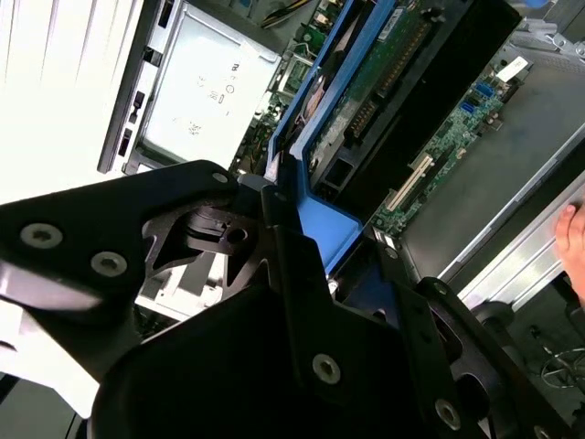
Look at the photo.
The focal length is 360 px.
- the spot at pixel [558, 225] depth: 511mm
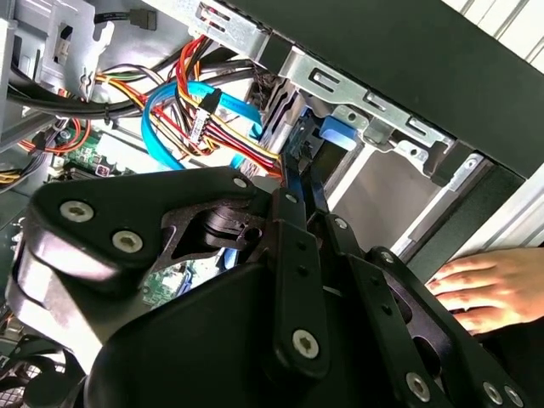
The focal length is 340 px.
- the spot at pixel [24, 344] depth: 335mm
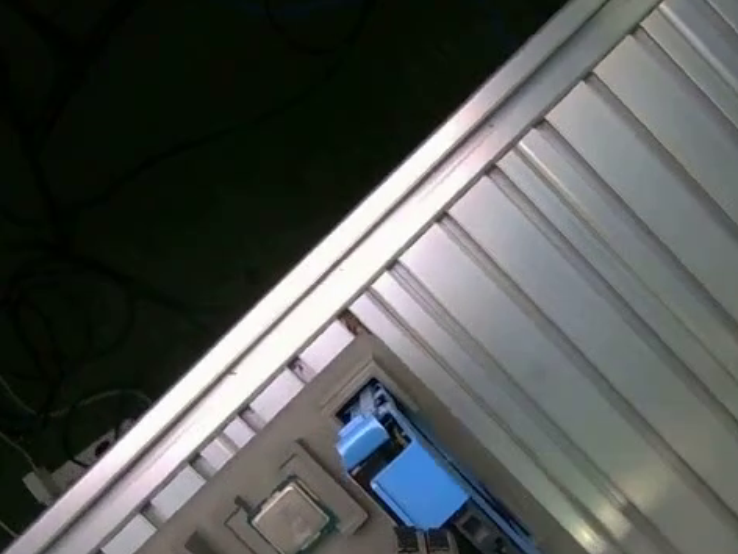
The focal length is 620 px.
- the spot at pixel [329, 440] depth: 342mm
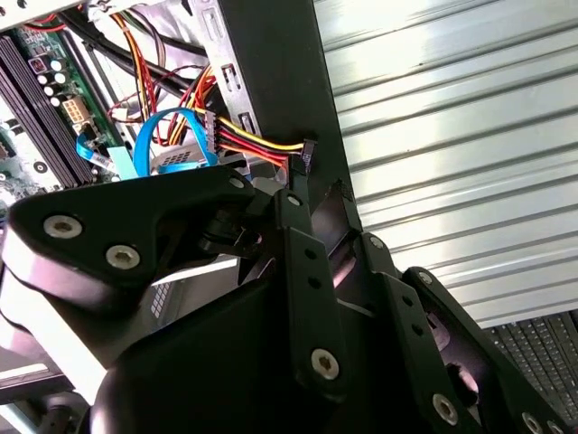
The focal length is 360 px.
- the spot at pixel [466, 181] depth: 382mm
